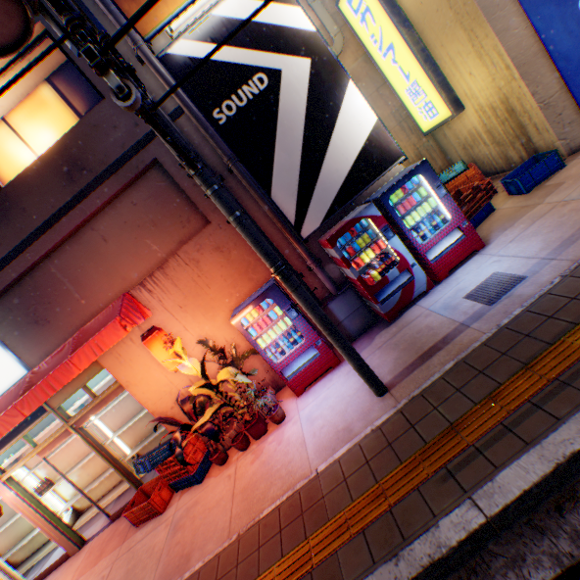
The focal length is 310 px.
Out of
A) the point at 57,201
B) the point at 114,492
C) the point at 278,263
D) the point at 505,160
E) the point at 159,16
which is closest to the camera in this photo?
the point at 278,263

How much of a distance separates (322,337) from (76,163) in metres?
5.97

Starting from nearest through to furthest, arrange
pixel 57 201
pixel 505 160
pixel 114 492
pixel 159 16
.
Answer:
pixel 159 16 → pixel 57 201 → pixel 505 160 → pixel 114 492

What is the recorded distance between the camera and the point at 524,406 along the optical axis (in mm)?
3101

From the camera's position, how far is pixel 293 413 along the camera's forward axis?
232 inches

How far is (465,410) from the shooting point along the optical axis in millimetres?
3493

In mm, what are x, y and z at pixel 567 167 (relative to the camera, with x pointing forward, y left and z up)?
(6449, -5686, 2523)

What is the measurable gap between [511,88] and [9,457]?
15.7 meters

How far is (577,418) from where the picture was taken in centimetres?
271

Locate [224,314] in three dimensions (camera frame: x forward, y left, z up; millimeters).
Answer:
(6736, 1405, -512)

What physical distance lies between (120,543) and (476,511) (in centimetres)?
700

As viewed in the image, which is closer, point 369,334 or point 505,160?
point 369,334

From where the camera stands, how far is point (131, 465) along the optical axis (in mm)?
8570

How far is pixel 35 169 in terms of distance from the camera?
5.95m

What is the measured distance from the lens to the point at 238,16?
5661 mm

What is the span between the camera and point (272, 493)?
453cm

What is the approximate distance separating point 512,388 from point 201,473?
5624 mm

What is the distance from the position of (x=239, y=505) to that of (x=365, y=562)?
251cm

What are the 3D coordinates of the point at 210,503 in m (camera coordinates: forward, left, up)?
(5.39, 1.36, -3.62)

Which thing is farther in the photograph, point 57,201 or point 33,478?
point 33,478

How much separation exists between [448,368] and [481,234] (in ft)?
12.5

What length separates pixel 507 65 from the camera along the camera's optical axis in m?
6.47

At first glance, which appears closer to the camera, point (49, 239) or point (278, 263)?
point (278, 263)
